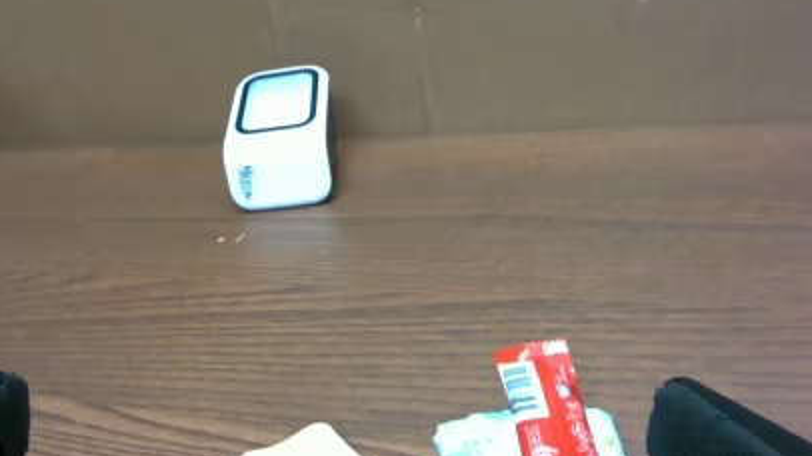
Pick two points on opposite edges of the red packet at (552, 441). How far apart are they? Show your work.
True size ≈ 2.7 cm
Opposite edges: (522, 451), (589, 431)
Size in the image = sqrt((589 - 522)^2 + (451 - 431)^2) = 70 px
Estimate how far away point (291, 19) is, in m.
0.641
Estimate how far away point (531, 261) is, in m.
0.424
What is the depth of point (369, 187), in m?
0.563
